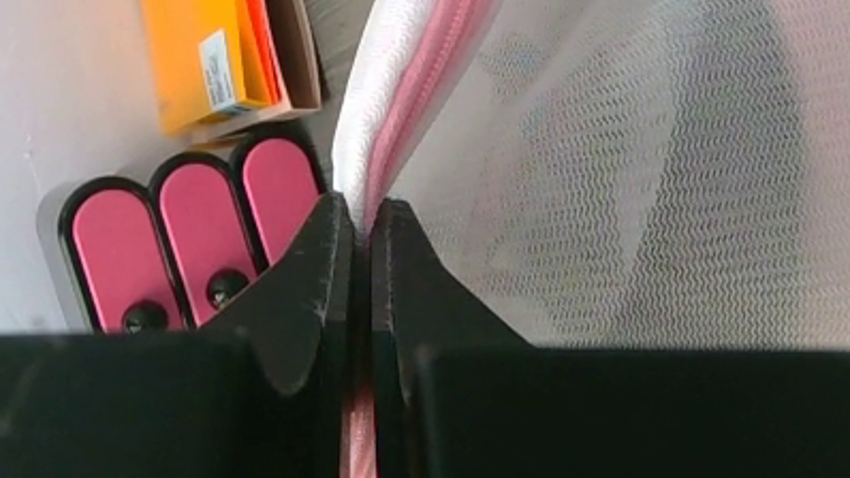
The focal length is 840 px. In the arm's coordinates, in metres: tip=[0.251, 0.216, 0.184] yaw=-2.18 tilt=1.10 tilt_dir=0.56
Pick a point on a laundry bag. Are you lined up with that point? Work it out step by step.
Laundry bag: pixel (710, 69)
Spot straight below the gripper: (687, 117)
Error right in the picture ~ -0.004 m
Error up in the picture ~ 0.008 m
Picture right, in the arm's axes = (cos(yaw), sin(yaw)) = (cos(-2.18), sin(-2.18)) = (-0.572, -0.820)
Picture up, in the arm's axes = (-sin(yaw), cos(yaw)) = (0.820, -0.572)
Move = error right * picture right + error up * picture up = -0.004 * (-0.572, -0.820) + 0.008 * (0.820, -0.572) = (0.009, -0.001) m
Target = tip + move = (0.251, 0.216) + (0.009, -0.001) = (0.260, 0.215) m
Distance to move = sqrt(0.009**2 + (-0.001)**2) = 0.009 m
Lined up (within 0.02 m)? 0.009 < 0.02, so yes
